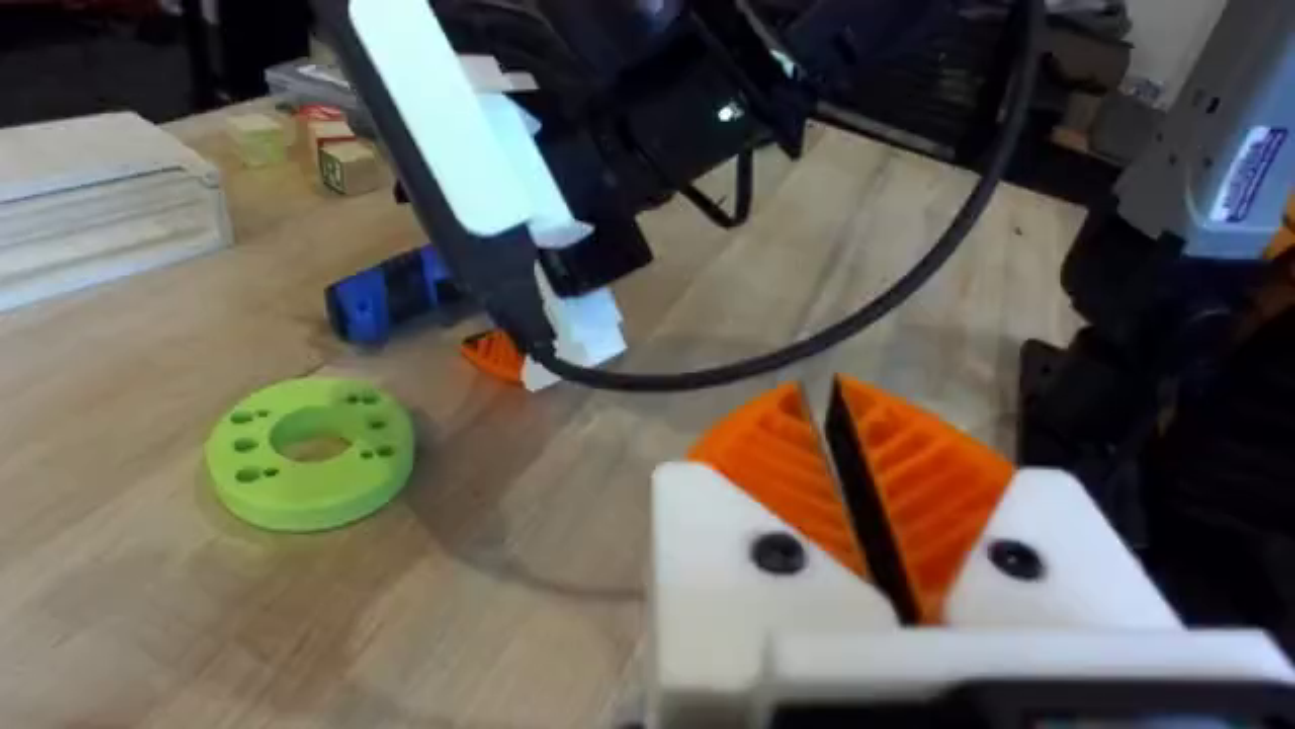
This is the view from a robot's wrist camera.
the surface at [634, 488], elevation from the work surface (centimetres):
0.0
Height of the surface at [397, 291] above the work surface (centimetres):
3.2
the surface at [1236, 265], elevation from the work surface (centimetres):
15.1
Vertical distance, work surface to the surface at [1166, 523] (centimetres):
1.5
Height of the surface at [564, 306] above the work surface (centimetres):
7.9
